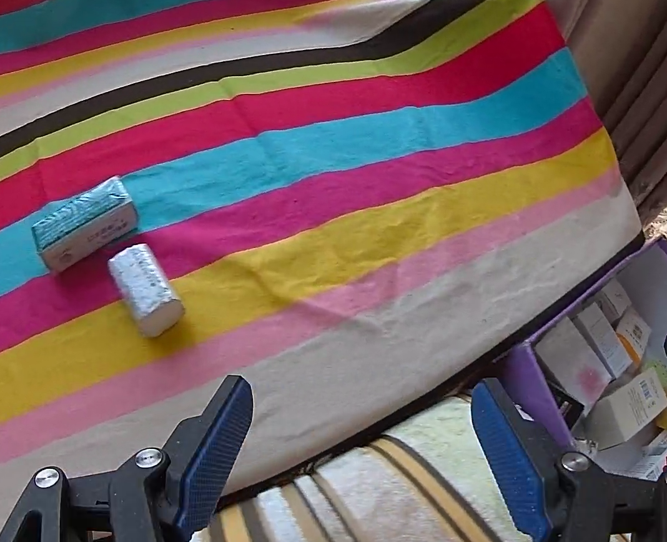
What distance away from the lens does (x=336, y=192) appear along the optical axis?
0.893 ft

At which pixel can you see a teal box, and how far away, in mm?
[86, 224], 198 mm

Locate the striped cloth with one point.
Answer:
(305,148)

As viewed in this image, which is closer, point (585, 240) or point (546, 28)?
point (585, 240)

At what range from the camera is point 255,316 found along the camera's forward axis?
214 millimetres

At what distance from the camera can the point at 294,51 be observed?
0.401 m

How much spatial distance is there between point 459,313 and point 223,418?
0.180 meters

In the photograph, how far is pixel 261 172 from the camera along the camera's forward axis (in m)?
0.275

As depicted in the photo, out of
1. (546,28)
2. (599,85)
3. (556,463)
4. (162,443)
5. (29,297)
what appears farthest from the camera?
(599,85)

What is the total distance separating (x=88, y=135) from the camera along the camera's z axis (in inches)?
11.00

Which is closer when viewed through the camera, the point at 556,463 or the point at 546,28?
the point at 556,463

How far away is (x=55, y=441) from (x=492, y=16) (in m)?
0.576

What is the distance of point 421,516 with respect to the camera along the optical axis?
0.130 m

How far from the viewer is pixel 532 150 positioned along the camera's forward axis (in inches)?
14.19

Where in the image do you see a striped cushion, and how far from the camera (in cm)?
[367, 536], 12.6 cm

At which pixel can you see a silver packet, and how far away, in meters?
[147,289], 0.183 meters

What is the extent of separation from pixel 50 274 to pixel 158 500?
21.0 centimetres

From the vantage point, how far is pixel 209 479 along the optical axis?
77 mm

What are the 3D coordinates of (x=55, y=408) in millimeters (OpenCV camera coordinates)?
(-156, 74, 163)

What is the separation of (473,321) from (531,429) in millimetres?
159

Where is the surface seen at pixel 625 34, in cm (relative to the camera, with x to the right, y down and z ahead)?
(66.5, -56.4, 57.3)
